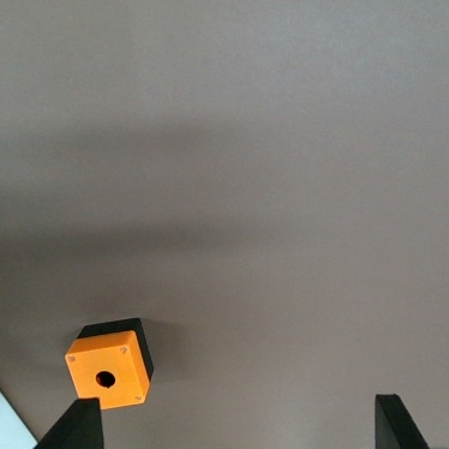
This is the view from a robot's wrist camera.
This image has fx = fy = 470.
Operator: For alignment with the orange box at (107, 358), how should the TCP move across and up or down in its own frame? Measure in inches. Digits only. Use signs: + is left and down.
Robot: 6.5, 4.6
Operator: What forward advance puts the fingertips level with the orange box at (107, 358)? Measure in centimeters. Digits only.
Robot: 33.8
